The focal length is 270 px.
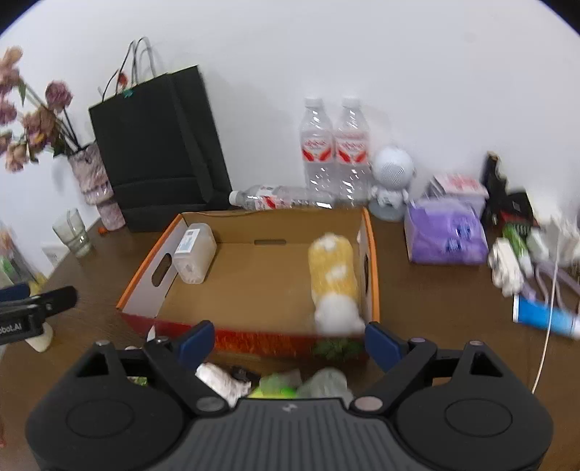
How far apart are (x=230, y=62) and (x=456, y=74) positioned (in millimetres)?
423

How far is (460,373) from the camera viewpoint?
63 millimetres

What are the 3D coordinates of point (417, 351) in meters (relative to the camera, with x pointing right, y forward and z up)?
(0.044, 0.082, -0.031)

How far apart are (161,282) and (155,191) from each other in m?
0.217

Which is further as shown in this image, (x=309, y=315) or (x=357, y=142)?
(x=357, y=142)

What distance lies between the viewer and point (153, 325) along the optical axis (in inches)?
11.94

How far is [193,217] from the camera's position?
1.535ft

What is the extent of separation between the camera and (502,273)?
327mm

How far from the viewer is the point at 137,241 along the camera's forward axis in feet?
1.822

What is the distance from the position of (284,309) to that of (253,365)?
0.304ft

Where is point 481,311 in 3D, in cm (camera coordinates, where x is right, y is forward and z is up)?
(28.0, 31.7, -7.4)

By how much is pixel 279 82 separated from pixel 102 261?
21.33 inches

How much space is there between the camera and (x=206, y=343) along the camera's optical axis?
0.121 meters

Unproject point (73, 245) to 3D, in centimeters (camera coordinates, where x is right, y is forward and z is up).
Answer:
(-55.6, 53.0, 4.0)

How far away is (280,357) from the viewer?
0.310 m

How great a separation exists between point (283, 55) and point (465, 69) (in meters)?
0.340

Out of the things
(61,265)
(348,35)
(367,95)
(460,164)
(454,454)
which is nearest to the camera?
(454,454)

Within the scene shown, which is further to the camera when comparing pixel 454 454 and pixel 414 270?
pixel 414 270

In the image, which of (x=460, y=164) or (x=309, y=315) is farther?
(x=460, y=164)

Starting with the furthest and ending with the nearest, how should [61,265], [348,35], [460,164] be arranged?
[61,265], [460,164], [348,35]

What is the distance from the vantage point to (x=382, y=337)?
111mm

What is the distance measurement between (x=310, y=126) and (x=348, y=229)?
19.5cm

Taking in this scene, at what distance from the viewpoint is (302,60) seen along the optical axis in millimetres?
384
